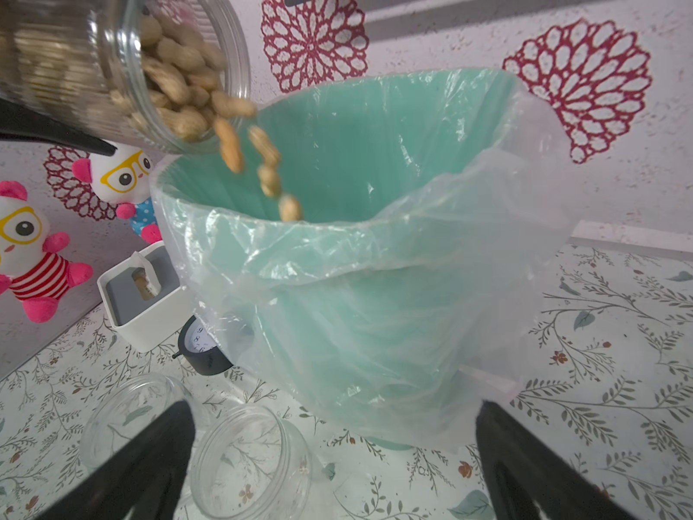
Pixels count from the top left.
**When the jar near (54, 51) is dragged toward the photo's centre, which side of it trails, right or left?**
left

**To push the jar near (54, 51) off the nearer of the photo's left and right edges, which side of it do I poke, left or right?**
right

